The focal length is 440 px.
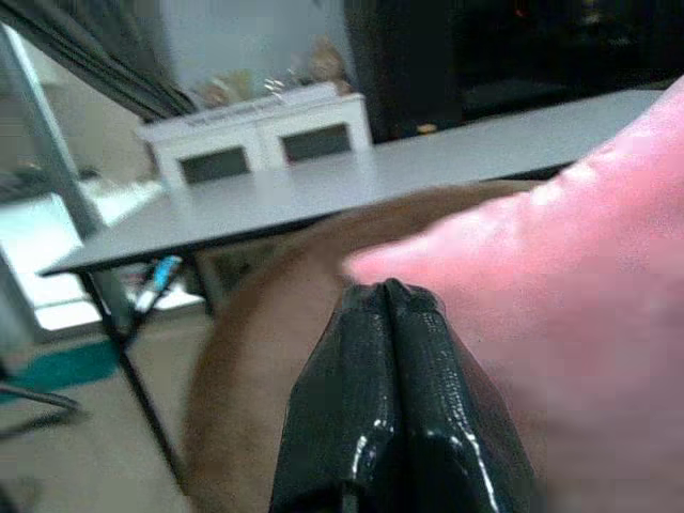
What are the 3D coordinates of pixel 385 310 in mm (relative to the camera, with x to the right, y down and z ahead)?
(7, 10, 82)

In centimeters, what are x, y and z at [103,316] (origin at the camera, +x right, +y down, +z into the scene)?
(-52.0, 12.2, 91.5)

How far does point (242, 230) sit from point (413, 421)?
83.6 centimetres

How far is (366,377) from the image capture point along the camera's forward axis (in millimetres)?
65

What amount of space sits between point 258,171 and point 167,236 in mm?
519

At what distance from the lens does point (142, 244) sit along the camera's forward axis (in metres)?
0.91

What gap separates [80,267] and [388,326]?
36.53 inches

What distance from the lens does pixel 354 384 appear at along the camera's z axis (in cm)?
6.4

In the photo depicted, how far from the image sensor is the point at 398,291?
0.09 meters

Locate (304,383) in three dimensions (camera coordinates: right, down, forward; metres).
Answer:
(-0.008, 0.021, 0.075)

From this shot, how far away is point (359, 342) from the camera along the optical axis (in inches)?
2.83

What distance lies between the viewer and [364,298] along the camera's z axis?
0.277 feet

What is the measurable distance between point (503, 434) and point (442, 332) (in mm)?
18

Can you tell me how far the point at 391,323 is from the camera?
79 millimetres

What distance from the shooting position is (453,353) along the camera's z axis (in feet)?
0.23

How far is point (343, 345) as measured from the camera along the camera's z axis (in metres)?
0.07
